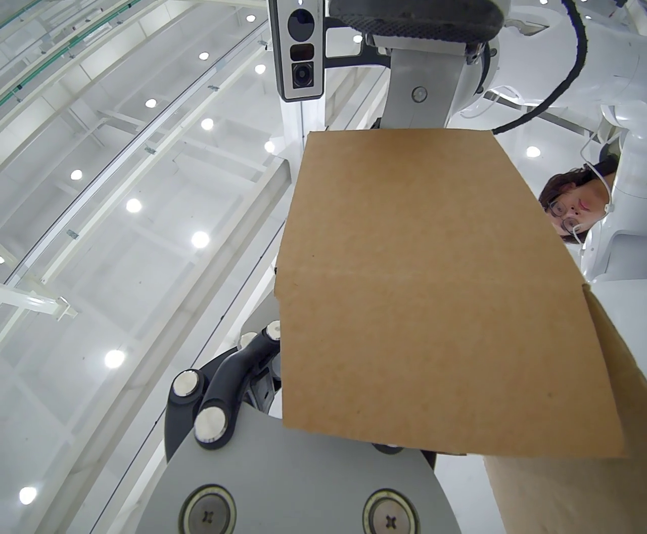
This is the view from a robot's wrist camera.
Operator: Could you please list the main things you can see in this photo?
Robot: I can see a brown cardboard box, grey and black robot parts, a camera-like device, cables, a person's face, and a white ceiling with round lights.
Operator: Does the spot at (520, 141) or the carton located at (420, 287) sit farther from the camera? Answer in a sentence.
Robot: That would be the spot at (520, 141).
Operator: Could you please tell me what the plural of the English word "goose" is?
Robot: The plural of "goose" is "geese".
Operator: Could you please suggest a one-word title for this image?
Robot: Cardboard
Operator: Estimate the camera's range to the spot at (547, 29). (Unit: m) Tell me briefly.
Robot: Somewhere near 0.15 metres.
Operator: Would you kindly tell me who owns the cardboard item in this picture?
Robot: I'm sorry, but the photo doesn't show who owns the cardboard item.
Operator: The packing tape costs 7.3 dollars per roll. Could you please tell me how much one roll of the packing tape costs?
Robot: One roll of the packing tape costs 7.3 dollars.
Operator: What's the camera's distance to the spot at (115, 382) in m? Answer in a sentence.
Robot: Its depth is about 3.01 metres.
